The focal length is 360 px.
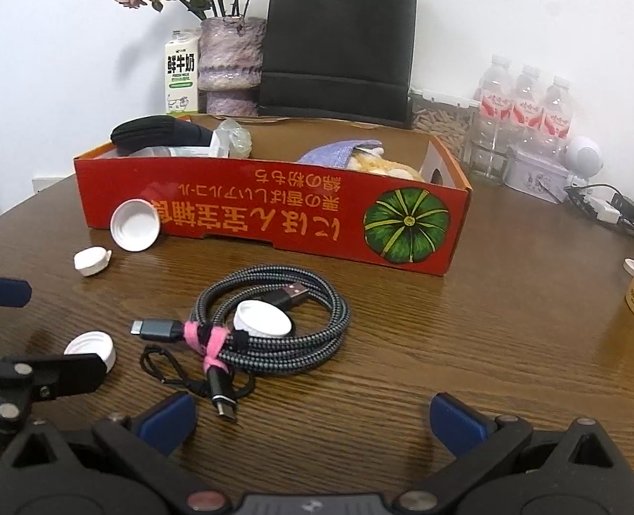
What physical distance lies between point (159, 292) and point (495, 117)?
57.0 cm

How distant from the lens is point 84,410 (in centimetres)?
13.7

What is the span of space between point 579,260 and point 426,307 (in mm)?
244

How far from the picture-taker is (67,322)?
18.8 centimetres

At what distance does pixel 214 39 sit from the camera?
21.62 inches

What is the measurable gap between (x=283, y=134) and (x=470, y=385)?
380mm

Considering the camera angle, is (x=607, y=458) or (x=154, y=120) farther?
(x=154, y=120)

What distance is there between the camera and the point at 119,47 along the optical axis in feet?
2.357

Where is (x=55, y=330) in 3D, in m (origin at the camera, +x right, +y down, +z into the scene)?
(-0.165, 0.040, 0.181)

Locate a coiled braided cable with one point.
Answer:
[281,343]

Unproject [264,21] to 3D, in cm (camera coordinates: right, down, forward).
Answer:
(-9.5, -44.7, 56.6)

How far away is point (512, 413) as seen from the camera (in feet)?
0.506

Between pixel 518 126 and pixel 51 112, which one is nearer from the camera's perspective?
pixel 518 126

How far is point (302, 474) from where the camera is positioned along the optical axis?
12.5cm

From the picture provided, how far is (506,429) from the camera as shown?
0.076 metres

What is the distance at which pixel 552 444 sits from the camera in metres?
0.070

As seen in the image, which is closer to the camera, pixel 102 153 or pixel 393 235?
pixel 393 235

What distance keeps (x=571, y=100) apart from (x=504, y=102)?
158 mm
